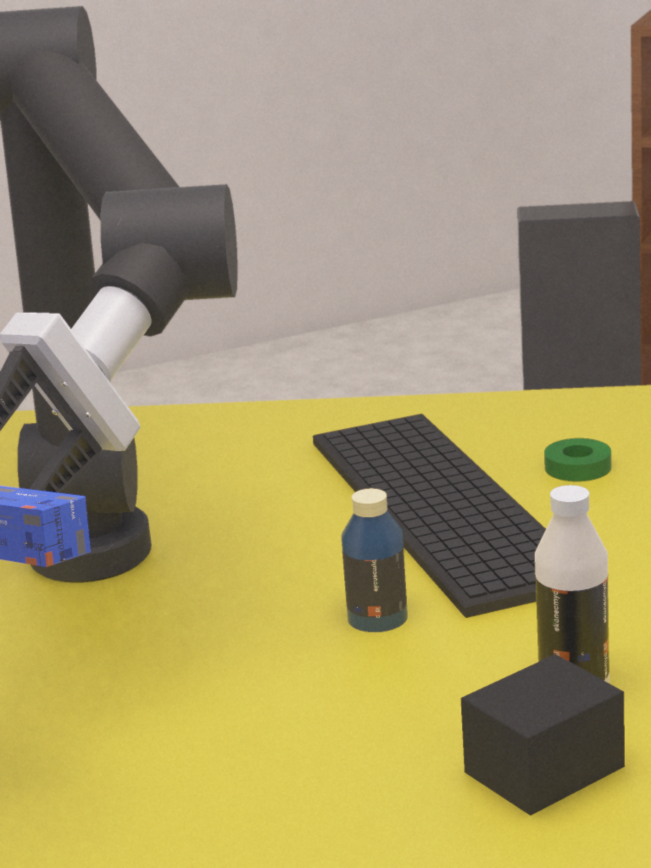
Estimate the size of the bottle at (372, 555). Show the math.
True span ~ 12.7 cm
Opposite edges: (368, 489), (378, 632)
Span in the image = sqrt((378 - 368)**2 + (632 - 489)**2) = 143 px
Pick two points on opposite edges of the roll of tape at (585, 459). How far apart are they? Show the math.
True span ~ 6.8 cm
Opposite edges: (544, 459), (611, 459)
Span in the image = 611 - 544 = 67 px
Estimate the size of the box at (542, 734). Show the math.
True span ~ 13.3 cm
Opposite edges: (465, 770), (623, 697)
Span in the image = sqrt((623 - 465)**2 + (770 - 697)**2) = 174 px
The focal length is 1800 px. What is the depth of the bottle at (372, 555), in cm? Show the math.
Depth = focal length * true span / span in the image = 1800 * 12.7 / 143 = 159.9 cm
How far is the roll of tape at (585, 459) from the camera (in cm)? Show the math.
Depth = focal length * true span / span in the image = 1800 * 6.8 / 67 = 182.7 cm
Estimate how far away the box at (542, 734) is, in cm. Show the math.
Depth = focal length * true span / span in the image = 1800 * 13.3 / 174 = 137.6 cm
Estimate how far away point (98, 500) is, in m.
1.699
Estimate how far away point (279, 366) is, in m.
4.548
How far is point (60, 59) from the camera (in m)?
1.572
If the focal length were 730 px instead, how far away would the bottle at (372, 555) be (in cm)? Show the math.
Depth = focal length * true span / span in the image = 730 * 12.7 / 143 = 64.8 cm
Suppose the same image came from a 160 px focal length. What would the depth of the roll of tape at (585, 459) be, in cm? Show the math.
Depth = focal length * true span / span in the image = 160 * 6.8 / 67 = 16.2 cm
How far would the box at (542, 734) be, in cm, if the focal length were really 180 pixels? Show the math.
Depth = focal length * true span / span in the image = 180 * 13.3 / 174 = 13.8 cm
